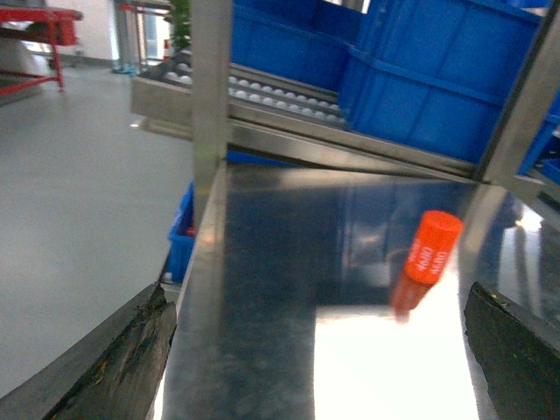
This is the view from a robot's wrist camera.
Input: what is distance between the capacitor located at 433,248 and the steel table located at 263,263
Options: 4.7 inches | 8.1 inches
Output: 8.1 inches
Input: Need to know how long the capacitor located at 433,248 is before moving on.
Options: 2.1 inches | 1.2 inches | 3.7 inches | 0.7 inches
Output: 3.7 inches
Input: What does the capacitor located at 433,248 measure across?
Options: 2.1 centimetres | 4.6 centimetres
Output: 4.6 centimetres
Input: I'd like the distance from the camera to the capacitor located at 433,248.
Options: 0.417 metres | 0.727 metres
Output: 0.417 metres
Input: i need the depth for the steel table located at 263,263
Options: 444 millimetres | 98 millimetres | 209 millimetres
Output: 444 millimetres
